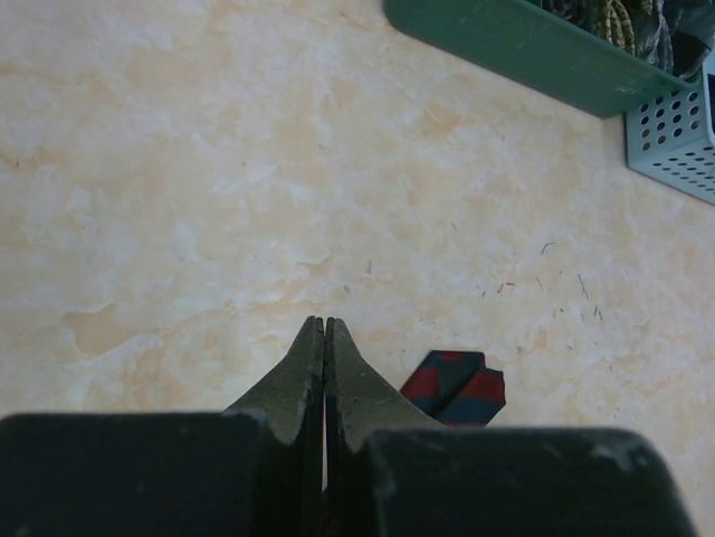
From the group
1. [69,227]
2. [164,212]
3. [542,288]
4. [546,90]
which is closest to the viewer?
[69,227]

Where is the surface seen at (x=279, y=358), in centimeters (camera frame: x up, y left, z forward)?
(-6.0, 5.3, 32.2)

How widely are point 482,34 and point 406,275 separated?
0.22 metres

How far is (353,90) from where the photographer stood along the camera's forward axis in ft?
1.28

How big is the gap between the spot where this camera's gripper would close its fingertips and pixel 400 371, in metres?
0.23

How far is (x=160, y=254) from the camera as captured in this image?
299mm

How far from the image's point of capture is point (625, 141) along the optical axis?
21.21 inches

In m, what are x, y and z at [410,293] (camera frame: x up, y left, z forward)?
(-0.019, -0.040, 0.379)

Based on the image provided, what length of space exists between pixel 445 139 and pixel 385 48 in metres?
0.09

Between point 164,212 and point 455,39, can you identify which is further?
point 455,39

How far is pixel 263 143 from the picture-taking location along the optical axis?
1.133 feet

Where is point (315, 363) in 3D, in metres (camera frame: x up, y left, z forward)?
(-0.021, 0.009, 0.106)

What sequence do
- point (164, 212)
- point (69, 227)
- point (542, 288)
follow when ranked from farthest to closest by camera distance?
point (542, 288)
point (164, 212)
point (69, 227)

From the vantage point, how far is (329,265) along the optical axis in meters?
0.35

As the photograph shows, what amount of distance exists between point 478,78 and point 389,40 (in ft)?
0.31

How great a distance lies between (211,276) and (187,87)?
13.4 centimetres

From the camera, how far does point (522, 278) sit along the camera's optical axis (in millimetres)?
434

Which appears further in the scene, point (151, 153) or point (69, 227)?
point (151, 153)

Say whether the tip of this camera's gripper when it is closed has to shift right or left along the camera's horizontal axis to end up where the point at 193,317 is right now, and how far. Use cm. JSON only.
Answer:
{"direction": "left", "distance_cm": 9.5}

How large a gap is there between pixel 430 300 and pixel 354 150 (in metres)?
0.13

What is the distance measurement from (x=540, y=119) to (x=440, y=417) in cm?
30.7

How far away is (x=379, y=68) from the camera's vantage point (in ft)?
1.33

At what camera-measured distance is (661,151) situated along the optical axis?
49.1 centimetres

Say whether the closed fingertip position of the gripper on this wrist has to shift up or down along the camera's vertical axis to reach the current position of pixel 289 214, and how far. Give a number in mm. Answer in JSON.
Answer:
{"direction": "up", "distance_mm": 58}

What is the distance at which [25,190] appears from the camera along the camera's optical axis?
0.27 meters

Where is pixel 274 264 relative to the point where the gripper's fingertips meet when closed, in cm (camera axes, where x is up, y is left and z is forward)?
(2.2, 4.8, 18.4)

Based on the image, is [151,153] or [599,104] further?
[599,104]
